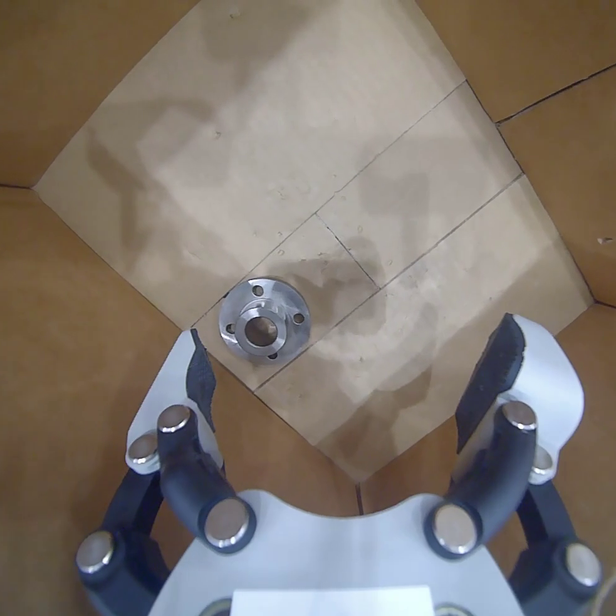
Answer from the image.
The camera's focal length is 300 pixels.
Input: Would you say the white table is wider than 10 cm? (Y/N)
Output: White table not visible
Input: Estimate the round metal flange's real width, not how big it looks in the image. Measure in cm.
Output: Around 5.7 cm
